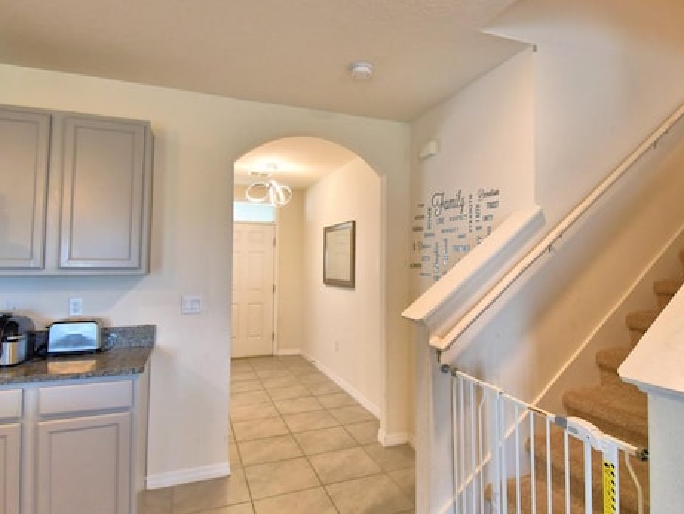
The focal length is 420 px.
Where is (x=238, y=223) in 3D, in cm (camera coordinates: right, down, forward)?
(-152, -51, 640)

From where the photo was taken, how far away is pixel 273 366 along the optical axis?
5.88 metres

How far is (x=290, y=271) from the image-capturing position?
6.65 meters

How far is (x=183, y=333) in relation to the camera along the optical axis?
2859 millimetres

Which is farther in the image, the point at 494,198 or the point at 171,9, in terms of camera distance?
the point at 494,198

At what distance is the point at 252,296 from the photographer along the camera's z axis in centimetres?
649

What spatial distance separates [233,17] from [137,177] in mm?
1109

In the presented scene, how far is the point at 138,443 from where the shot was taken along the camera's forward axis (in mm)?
2333

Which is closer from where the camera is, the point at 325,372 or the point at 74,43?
the point at 74,43

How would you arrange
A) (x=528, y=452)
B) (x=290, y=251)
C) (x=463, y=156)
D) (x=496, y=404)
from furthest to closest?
(x=290, y=251)
(x=463, y=156)
(x=528, y=452)
(x=496, y=404)

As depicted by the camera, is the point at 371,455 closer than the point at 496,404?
No

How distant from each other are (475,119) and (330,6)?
46.2 inches

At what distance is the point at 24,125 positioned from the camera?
2.36 m

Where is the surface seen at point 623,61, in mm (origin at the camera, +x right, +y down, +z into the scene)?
(1636, -1130, 2319)

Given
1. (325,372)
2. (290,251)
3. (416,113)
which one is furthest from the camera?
(290,251)

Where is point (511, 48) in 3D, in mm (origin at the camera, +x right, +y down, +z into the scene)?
(900, -1106, 2155)

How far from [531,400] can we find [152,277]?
2.38 meters

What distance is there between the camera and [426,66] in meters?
2.39

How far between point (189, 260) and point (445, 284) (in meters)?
1.74

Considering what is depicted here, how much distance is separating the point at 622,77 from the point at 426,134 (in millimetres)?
1282

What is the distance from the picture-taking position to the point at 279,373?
18.0 feet

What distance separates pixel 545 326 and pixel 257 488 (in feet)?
6.67

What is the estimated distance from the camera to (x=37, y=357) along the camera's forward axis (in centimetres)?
249
